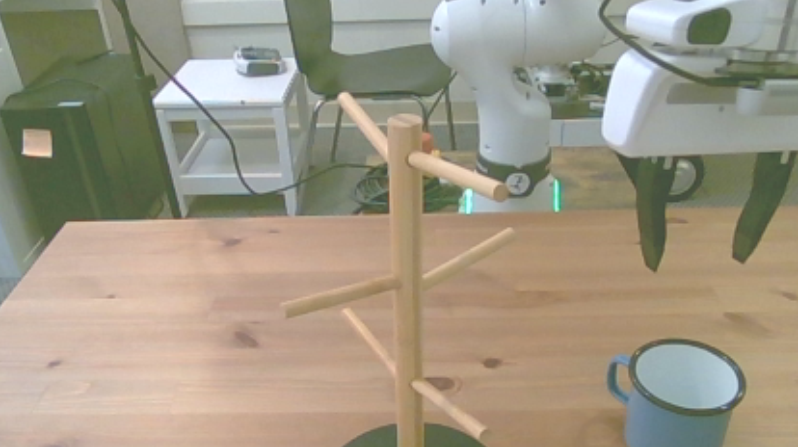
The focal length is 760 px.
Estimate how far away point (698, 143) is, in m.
0.563
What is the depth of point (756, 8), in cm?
50.6
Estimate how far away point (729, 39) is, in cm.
51.5
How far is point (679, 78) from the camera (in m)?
0.538
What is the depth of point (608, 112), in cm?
56.0
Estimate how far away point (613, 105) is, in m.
0.552
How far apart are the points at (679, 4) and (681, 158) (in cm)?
11.3
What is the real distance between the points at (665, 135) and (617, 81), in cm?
5.3
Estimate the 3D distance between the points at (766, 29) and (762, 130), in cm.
8.7
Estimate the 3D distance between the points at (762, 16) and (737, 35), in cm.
1.9
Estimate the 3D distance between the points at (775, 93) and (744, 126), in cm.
3.3
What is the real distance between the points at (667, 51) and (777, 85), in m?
0.109
